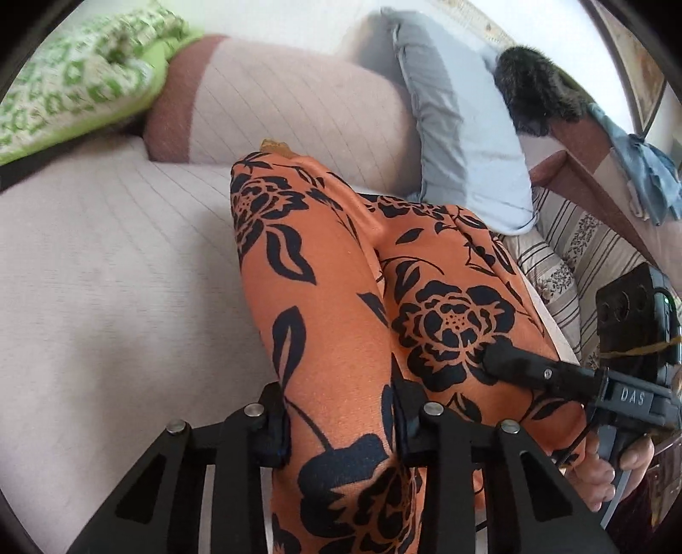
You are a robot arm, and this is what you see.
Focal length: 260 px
How far back from the lens is the spot at <405, 112>?
(A) 11.0 inches
(B) 16.1 inches
-> B
Identify whichever of the spot at <269, 464> and the spot at <305, 141> lies farther from the camera.
(A) the spot at <269, 464>
(B) the spot at <305, 141>
-> B
How far away does the spot at <259, 112> sit from the point where this was shot?
(A) 6.2 inches
(B) 12.9 inches
(C) 3.0 inches
(D) 26.9 inches
-> B
From where this photo was taken, how far away is the spot at <304, 477>?
(A) 2.5 inches
(B) 3.6 inches
-> A
Between the spot at <362, 488> and the spot at <530, 373>, how much farther out is the latter?
(A) 2.0 inches
(B) 3.1 inches
(C) 1.2 inches
-> A
